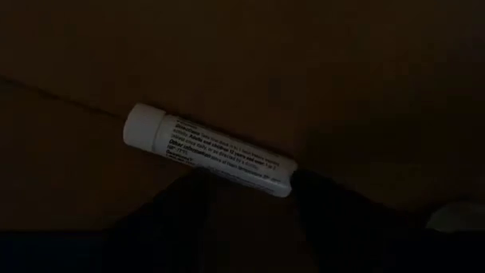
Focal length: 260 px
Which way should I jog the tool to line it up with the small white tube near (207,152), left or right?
left

